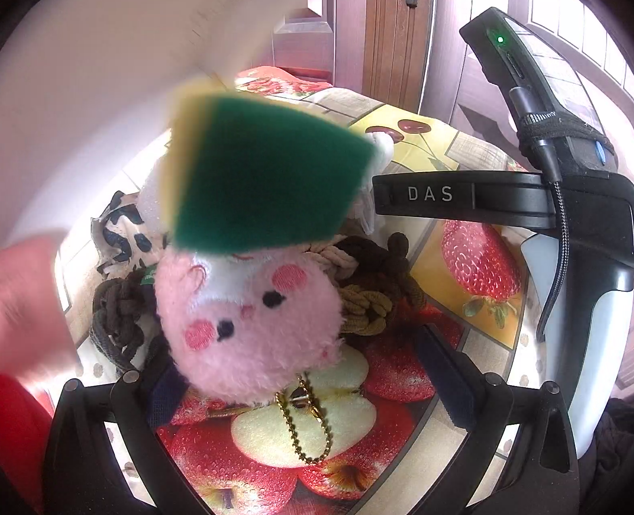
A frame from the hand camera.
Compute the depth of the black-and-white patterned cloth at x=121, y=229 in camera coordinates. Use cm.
I'd estimate 10.1 cm.
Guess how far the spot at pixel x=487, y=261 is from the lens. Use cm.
It's about 13.8 cm away.
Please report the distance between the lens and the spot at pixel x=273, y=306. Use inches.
Its depth is about 2.9 in.
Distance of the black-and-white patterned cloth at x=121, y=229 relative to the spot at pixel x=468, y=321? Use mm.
~194 mm
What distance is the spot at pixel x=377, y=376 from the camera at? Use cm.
Roughly 10.1 cm from the viewpoint.
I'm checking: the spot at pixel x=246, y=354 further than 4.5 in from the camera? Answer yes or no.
no
